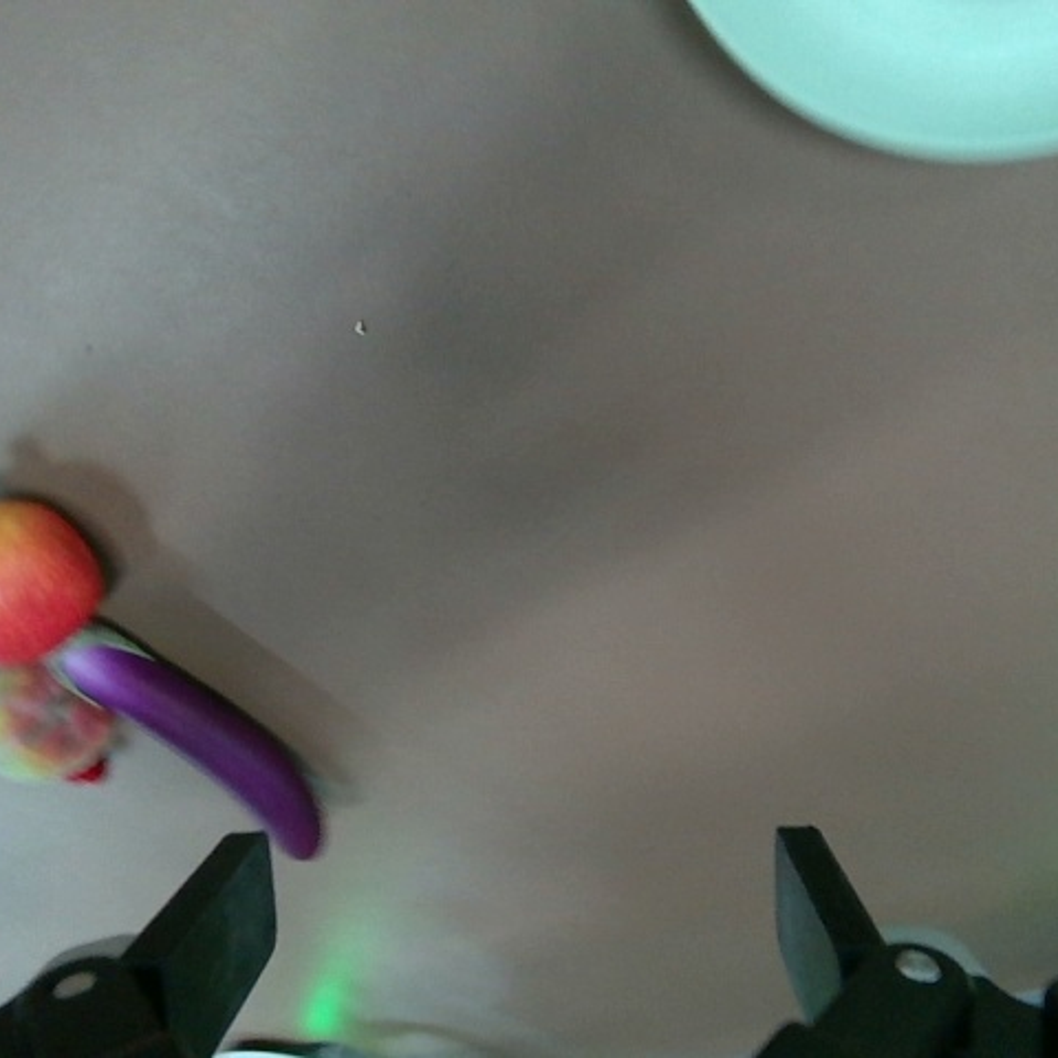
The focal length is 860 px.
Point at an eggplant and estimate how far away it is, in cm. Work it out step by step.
Location: (201, 741)
Endpoints: (186, 757), (229, 702)
Apparent span = √((229 − 186)² + (757 − 702)²) = 70 px
Actual span ≈ 3.8 cm
Distance from the camera = focal length × actual span / apparent span = 860 × 3.8 / 70 = 46.7 cm
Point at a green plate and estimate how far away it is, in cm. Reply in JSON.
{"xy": [995, 67], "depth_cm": 25.1}
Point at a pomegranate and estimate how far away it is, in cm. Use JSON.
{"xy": [3, 580], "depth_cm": 37.6}
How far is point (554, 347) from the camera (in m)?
0.338
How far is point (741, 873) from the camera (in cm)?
58.8
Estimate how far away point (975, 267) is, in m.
0.301
